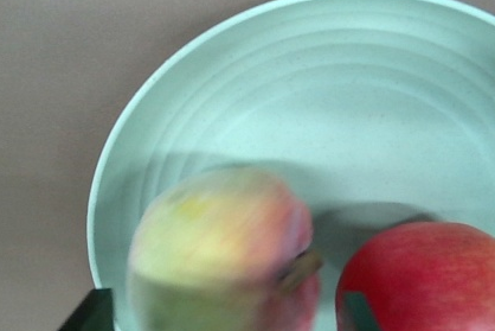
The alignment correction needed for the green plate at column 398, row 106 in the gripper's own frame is 7.1cm right and 7.0cm up.
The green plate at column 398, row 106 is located 10.9cm from the end effector's fingertips.
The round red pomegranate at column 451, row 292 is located 7.6cm from the end effector's fingertips.
